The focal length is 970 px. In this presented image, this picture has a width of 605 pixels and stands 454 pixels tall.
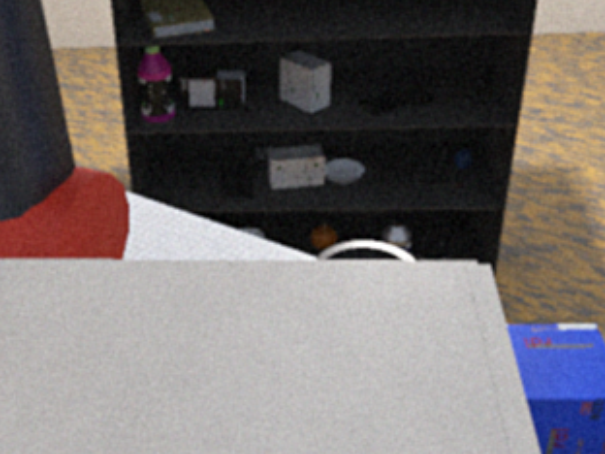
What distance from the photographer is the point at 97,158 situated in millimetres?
2802

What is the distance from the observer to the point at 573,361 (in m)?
0.60

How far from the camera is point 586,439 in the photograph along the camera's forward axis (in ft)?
1.93

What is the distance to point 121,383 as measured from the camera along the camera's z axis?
1.135 feet

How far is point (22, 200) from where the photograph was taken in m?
0.71

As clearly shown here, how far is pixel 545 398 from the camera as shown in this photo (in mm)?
571
